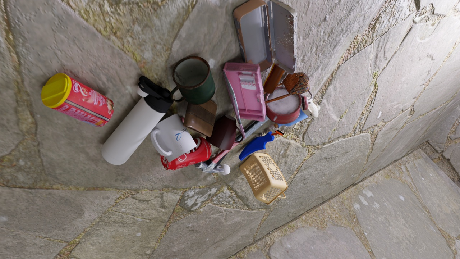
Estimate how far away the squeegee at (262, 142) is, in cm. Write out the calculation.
Endpoints: (238, 156), (284, 133)
True size ~ 18.8 cm
Size in pixels = sqrt((284 - 238)**2 + (156 - 133)**2) = 51 px
Focal length ~ 330 px
Distance = focal length * true size / size in pixels = 330 * 18.8 / 51 = 121.6 cm
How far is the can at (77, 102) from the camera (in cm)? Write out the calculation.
Endpoints: (43, 85), (112, 114)
True size ~ 14.6 cm
Size in pixels = sqrt((112 - 43)**2 + (114 - 85)**2) = 75 px
Distance = focal length * true size / size in pixels = 330 * 14.6 / 75 = 64.2 cm
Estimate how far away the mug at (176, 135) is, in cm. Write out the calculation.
Endpoints: (160, 121), (181, 155)
True size ~ 10.0 cm
Size in pixels = sqrt((181 - 160)**2 + (155 - 121)**2) = 40 px
Distance = focal length * true size / size in pixels = 330 * 10.0 / 40 = 82.5 cm
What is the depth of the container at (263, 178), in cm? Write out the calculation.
Endpoints: (251, 154), (275, 198)
True size ~ 20.5 cm
Size in pixels = sqrt((275 - 251)**2 + (198 - 154)**2) = 50 px
Distance = focal length * true size / size in pixels = 330 * 20.5 / 50 = 135.3 cm
